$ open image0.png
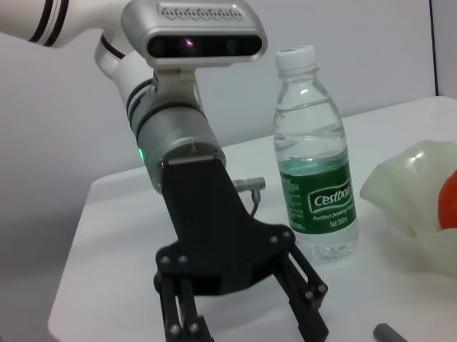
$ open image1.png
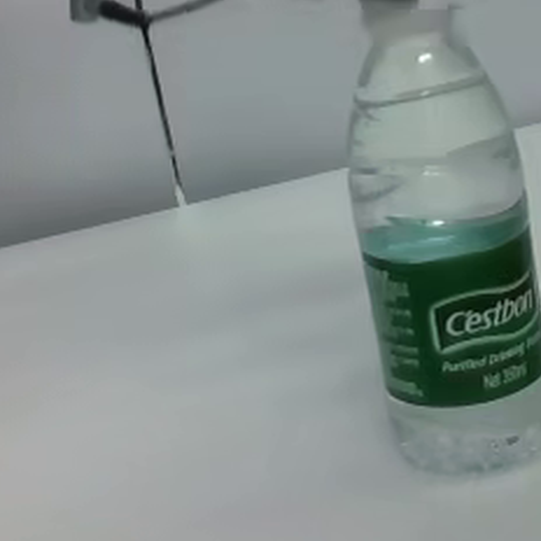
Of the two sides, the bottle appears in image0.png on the right.
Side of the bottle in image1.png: right.
